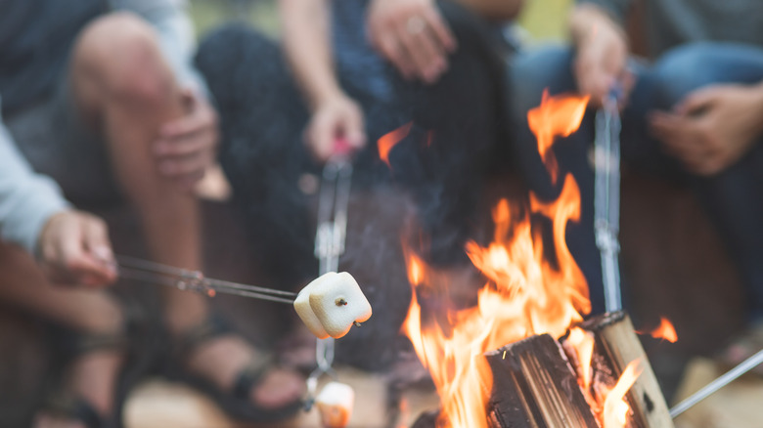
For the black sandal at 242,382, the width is 10 centimetres.
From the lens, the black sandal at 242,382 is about 123 centimetres away.
